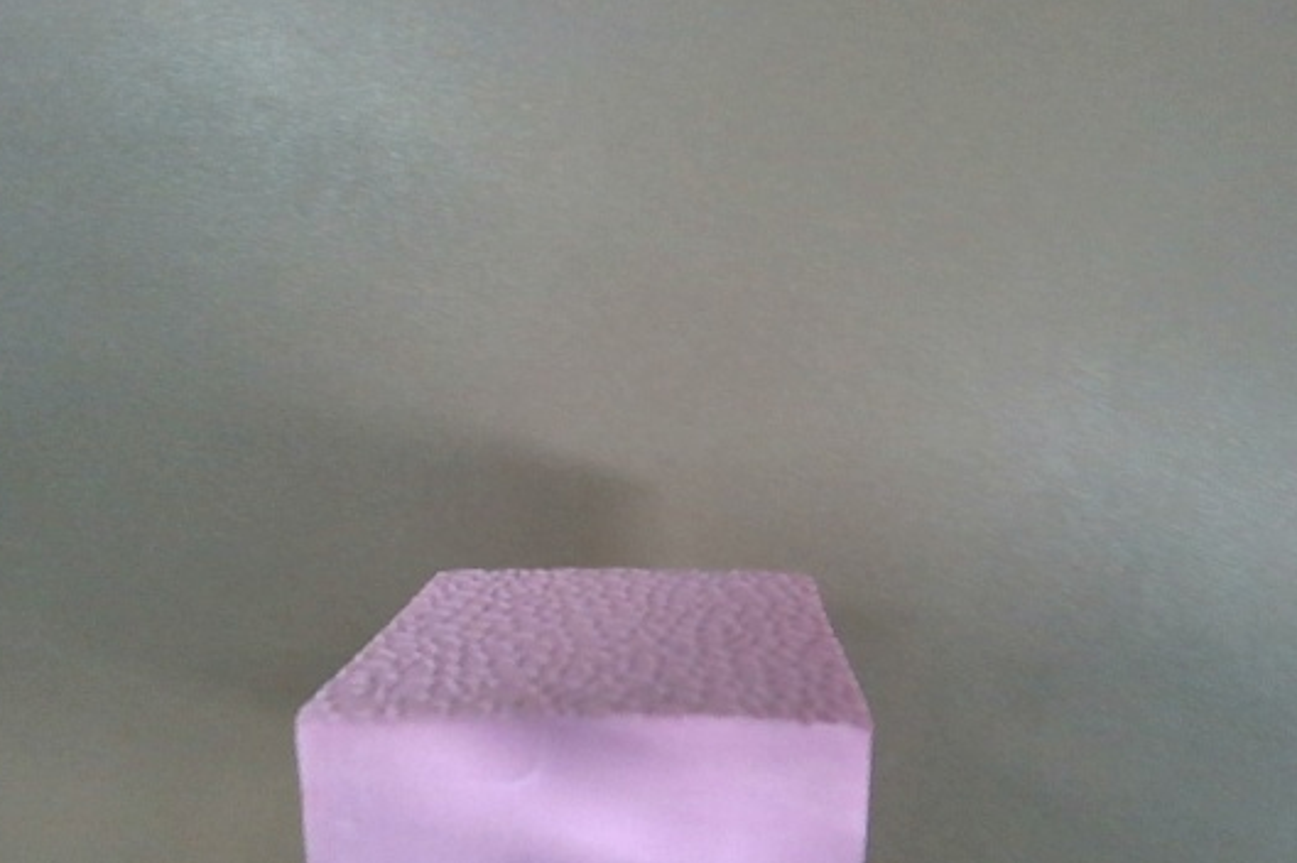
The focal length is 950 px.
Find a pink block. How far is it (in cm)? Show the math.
Position in the image: (584, 780)
Opposite edges: (306, 796), (867, 807)
Apparent span = sqrt((867 - 306)**2 + (807 - 796)**2) = 561 px
Actual span ~ 6.0 cm
Depth = focal length * actual span / apparent span = 950 * 6.0 / 561 = 10.2 cm
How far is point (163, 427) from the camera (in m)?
0.215
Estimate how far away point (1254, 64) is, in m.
0.201
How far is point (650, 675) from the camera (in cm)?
11.1
